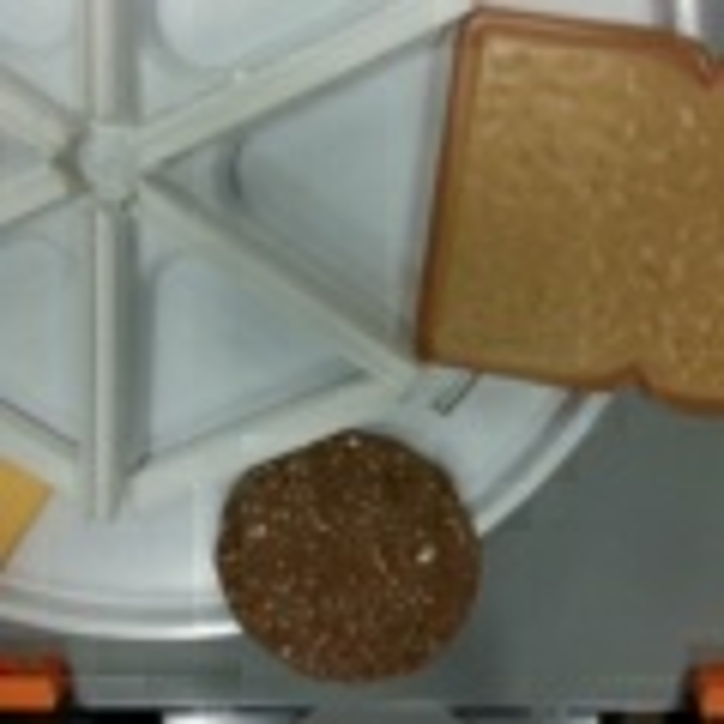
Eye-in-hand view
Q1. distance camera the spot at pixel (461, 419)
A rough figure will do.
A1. About 25 cm.

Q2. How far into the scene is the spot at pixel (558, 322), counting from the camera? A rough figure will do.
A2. About 22 cm.

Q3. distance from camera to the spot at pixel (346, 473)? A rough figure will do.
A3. About 25 cm.

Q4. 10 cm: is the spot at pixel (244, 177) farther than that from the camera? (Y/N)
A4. Y.

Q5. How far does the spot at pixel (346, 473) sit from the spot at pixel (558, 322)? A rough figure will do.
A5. About 7 cm.

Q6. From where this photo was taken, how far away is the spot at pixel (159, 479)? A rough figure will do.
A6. About 25 cm.

